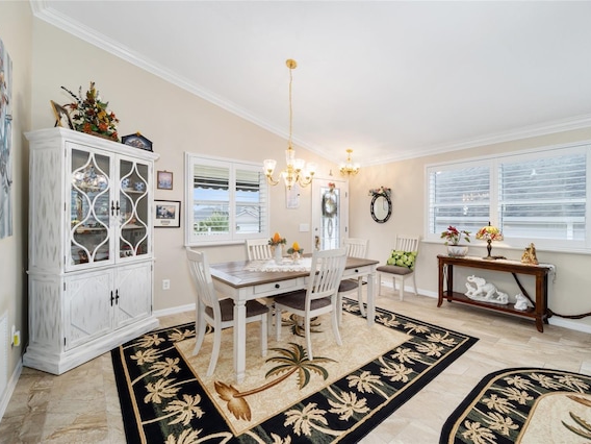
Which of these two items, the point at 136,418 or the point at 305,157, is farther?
the point at 305,157

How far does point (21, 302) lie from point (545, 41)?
5078 millimetres

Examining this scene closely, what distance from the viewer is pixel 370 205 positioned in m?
5.57

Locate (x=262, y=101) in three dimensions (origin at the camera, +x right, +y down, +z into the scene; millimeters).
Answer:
(-462, -1718, 4036)

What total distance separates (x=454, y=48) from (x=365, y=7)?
35.9 inches

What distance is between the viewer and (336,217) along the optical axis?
19.2 ft

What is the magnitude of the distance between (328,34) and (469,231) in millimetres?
3415

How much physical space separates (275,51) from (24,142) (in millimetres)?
2532

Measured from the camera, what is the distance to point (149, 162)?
3.26 m

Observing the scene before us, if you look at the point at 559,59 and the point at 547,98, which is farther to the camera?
the point at 547,98

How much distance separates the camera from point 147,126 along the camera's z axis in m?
3.60

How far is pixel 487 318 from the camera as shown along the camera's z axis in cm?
368

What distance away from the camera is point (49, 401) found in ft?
6.82

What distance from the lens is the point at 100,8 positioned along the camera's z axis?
9.28 ft

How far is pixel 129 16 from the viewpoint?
2862mm

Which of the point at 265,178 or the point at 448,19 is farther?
the point at 265,178

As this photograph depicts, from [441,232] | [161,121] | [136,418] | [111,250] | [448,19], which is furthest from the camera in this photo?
[441,232]

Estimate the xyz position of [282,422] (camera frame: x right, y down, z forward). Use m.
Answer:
(-0.08, 1.30, 1.83)

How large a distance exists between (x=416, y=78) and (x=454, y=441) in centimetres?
317

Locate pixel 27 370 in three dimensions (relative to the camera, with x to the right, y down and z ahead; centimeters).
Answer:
(-230, 127, 248)

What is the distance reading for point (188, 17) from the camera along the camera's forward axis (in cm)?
273

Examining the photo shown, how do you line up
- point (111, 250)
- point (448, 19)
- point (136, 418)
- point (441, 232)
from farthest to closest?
point (441, 232) > point (111, 250) > point (448, 19) > point (136, 418)

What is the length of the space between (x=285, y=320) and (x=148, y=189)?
7.56 ft
